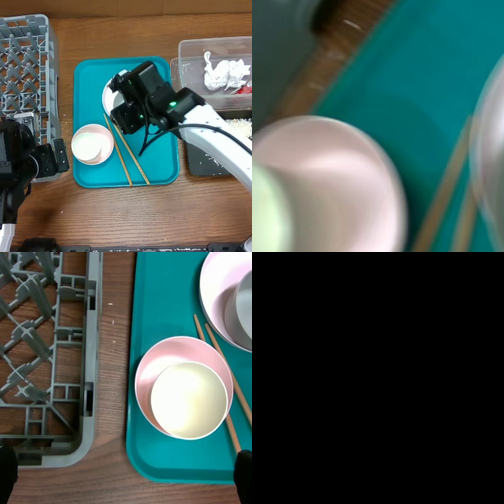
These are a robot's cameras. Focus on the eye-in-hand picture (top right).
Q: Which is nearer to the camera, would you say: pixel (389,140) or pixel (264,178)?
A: pixel (264,178)
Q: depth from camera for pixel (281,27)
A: around 26.8 cm
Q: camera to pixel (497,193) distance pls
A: around 21.3 cm
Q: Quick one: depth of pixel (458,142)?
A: around 24.4 cm
